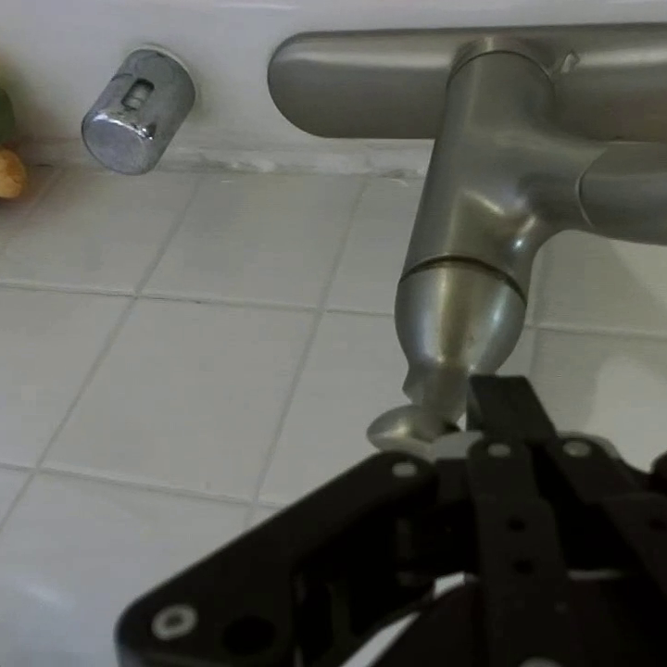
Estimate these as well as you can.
What's the end-to-end length of the metal cap located at (140, 111)? A rough figure will do. Tell me briefly. -> Around 8 cm long.
Tell me how far into the scene the metal cap located at (140, 111) sits, measured from the camera. A rough figure will do. Tell me briefly. -> Roughly 36 cm.
